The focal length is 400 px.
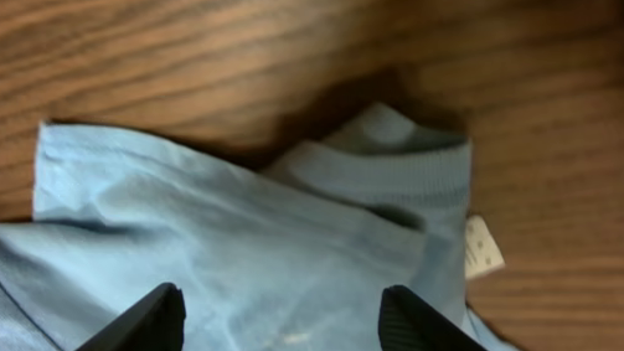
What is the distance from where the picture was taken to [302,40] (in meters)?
0.131

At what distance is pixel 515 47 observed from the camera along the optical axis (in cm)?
12.8

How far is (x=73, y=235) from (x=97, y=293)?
1.20 inches

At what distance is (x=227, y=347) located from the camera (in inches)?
7.40

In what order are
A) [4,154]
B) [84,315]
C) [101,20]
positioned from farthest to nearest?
[84,315] → [4,154] → [101,20]

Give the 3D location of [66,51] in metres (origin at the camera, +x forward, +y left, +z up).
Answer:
(0.138, 0.090, 0.045)

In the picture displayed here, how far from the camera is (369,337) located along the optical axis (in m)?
0.177

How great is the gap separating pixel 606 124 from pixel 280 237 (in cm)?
11.8

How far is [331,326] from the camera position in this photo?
0.579ft

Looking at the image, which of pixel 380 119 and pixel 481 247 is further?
pixel 481 247

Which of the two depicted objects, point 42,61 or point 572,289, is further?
point 572,289

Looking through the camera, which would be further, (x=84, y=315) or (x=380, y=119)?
(x=84, y=315)

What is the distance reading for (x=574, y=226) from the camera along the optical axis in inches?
6.12

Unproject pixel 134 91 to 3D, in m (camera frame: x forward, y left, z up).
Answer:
(0.143, 0.066, 0.031)

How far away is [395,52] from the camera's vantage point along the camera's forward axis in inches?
5.17

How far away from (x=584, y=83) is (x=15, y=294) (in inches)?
9.73

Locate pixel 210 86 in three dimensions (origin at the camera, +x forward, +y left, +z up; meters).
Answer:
(0.140, 0.036, 0.032)

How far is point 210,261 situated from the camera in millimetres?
167

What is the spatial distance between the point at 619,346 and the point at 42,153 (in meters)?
0.253

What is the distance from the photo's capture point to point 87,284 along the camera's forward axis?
0.588 ft

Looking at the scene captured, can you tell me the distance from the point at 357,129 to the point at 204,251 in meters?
0.081

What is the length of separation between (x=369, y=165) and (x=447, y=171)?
27 millimetres

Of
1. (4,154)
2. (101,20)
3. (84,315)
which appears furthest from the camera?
(84,315)
